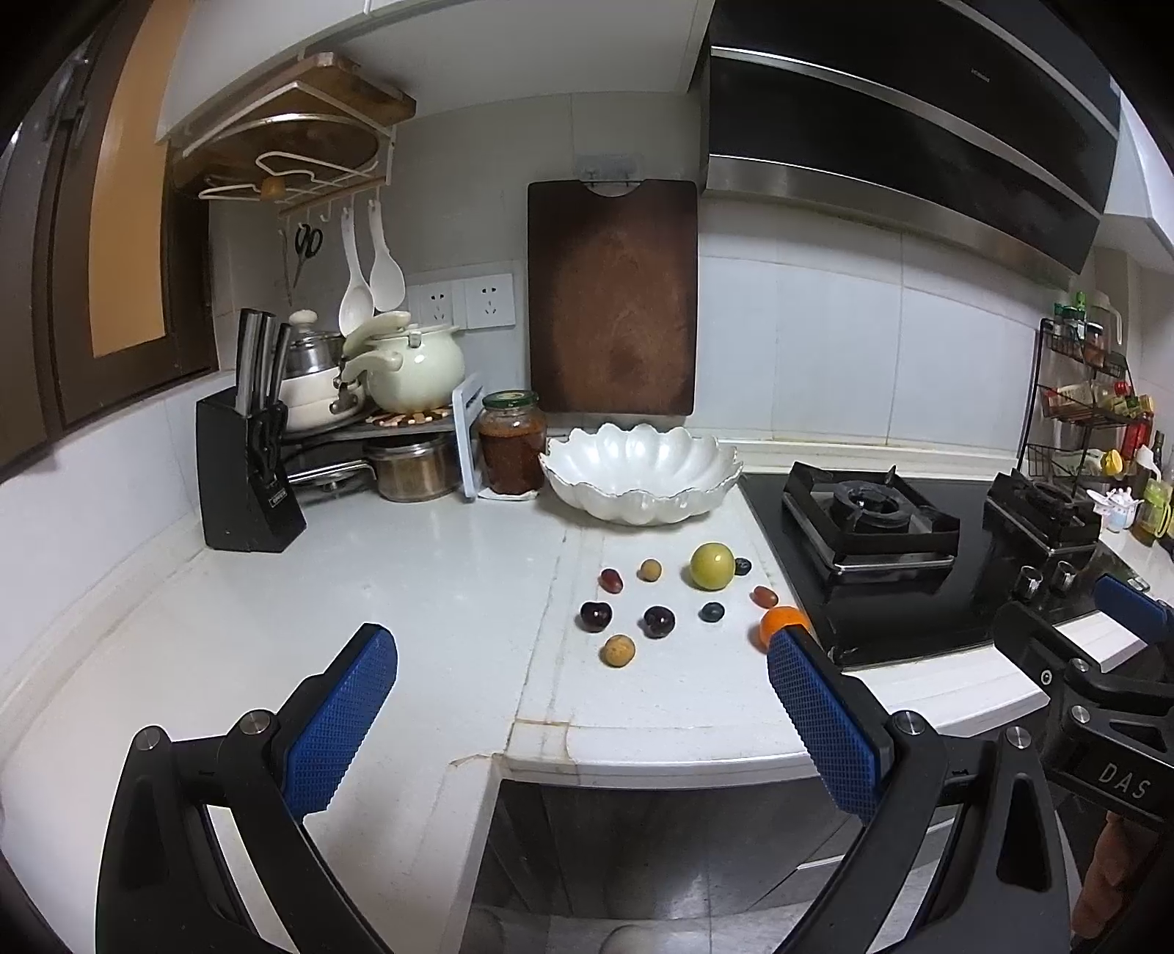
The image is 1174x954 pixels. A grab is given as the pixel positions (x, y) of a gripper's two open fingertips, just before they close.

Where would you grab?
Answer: [[675, 584], [748, 569]]

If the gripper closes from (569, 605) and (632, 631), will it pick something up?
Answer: Yes

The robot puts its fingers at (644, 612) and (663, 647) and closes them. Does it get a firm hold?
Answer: Yes

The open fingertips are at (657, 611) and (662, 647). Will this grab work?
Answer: Yes

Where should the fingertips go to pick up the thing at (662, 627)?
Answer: [[625, 637], [690, 616]]

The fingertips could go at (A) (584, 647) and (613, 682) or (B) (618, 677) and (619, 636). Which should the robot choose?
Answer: B

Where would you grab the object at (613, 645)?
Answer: [[592, 655], [646, 655]]

